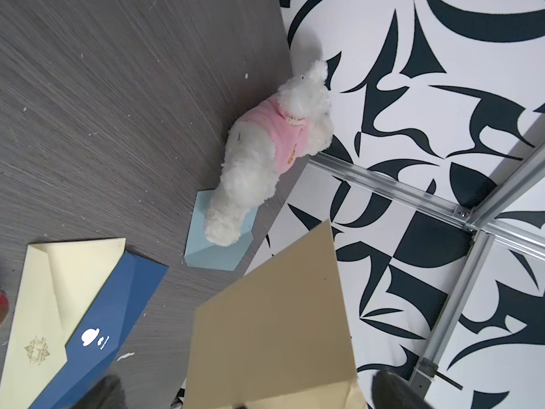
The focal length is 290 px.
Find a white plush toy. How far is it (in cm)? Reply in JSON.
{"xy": [284, 131], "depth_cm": 40.4}
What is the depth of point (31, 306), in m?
0.291
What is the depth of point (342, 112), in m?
0.623
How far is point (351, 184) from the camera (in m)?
0.806
